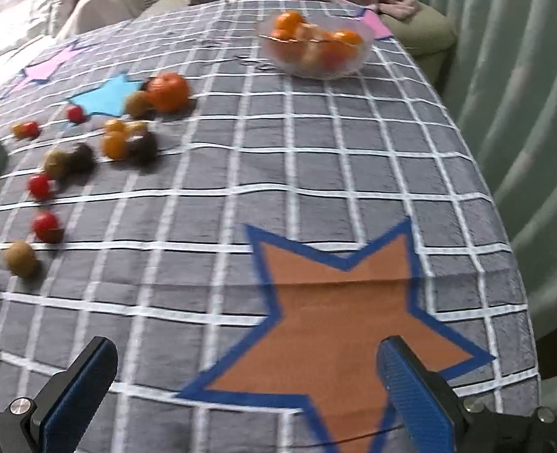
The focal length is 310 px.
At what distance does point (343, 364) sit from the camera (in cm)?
13.6

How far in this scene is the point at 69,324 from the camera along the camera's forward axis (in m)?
0.14

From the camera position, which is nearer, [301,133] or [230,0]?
[301,133]

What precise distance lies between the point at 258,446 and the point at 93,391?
7.7 cm

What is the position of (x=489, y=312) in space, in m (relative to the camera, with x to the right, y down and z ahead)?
(0.126, 0.046, 0.146)

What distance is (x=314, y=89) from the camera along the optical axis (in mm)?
277

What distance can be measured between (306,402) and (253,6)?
1.998 ft

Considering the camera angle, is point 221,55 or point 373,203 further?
point 221,55

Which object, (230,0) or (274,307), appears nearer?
(274,307)

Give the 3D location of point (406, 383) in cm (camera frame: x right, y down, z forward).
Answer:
(4.3, 4.9, 8.4)

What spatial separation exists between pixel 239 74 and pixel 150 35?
0.872 feet

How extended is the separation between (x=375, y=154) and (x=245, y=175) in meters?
0.10

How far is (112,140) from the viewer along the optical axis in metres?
0.21

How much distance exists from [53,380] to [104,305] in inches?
3.53

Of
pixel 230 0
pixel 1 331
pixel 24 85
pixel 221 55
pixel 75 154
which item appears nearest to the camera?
pixel 1 331

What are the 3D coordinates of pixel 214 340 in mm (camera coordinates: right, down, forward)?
(-31, 56, 143)

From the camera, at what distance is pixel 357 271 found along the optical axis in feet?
0.54

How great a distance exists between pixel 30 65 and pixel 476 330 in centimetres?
82.5

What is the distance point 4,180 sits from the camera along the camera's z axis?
22.0cm

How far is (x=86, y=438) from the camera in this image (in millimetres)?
105

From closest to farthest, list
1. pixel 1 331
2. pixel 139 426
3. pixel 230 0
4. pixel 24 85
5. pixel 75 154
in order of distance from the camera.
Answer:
1. pixel 139 426
2. pixel 1 331
3. pixel 75 154
4. pixel 24 85
5. pixel 230 0

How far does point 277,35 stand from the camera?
0.27m

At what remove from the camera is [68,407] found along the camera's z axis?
61 mm
